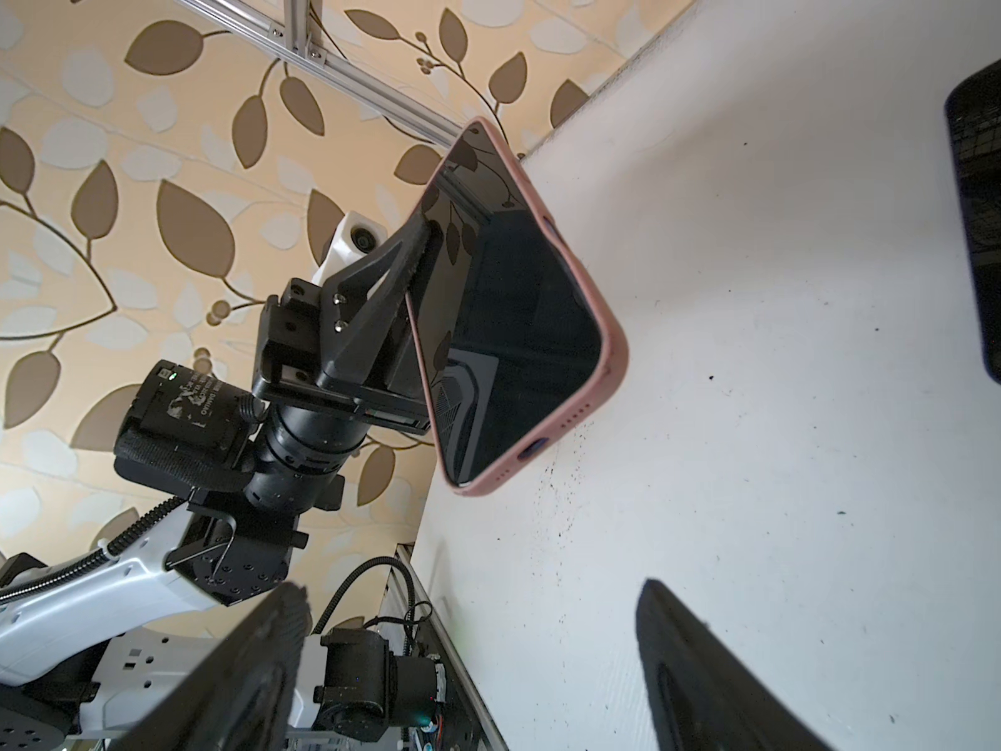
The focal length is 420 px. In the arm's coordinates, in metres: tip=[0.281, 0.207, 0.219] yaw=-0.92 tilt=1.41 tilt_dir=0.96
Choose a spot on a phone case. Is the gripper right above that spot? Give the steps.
Phone case: pixel (614, 351)
Going straight down, the gripper lands at: (926, 681)
Gap right in the picture: about 0.045 m (measured in the arm's xy plane; from this camera angle, the point appears left of the landing spot)
Gap up in the picture: about 0.045 m
Picture right, in the arm's axes = (cos(yaw), sin(yaw)) = (cos(-0.92), sin(-0.92)) = (0.606, -0.796)
Picture up, in the arm's axes = (-sin(yaw), cos(yaw)) = (0.796, 0.606)
Move = gap right * picture right + gap up * picture up = 0.045 * (0.606, -0.796) + 0.045 * (0.796, 0.606) = (0.063, -0.009) m
New position = tip + move = (0.281, 0.207) + (0.063, -0.009) = (0.344, 0.198) m
Length of the move = sqrt(0.063^2 + (-0.009)^2) = 0.064 m
Lined up (within 0.02 m)? 0.064 >= 0.02, so no
